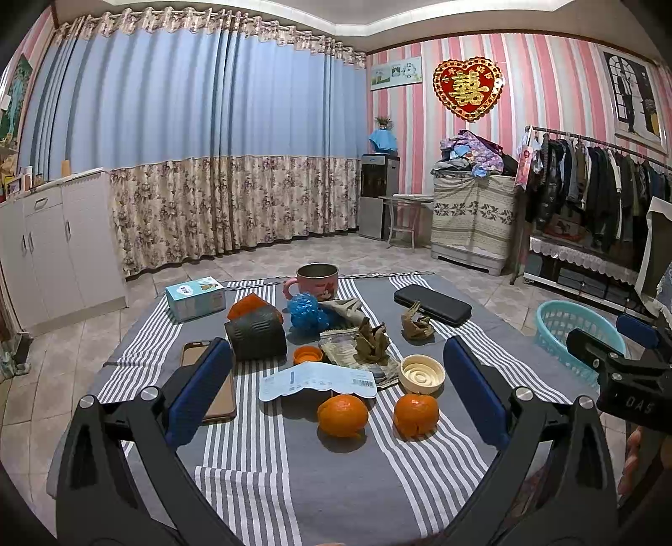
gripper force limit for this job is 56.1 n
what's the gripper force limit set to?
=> it's set to 56.1 n.
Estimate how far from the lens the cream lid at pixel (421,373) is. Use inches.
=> 12.1 in from the camera.
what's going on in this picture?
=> two dark robot arms or grippers reach over a striped cloth scattered with small household items, in a room with striped wallpaper and long curtains.
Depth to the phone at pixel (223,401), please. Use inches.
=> Around 10.0 in.
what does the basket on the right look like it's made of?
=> it looks like plastic.
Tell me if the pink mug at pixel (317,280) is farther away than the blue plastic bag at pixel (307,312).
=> yes
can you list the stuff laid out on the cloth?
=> mug, two oranges, small box, dark cup, phone, black case, crumpled blue plastic, wrappers, dried leafy bits, small round dishes
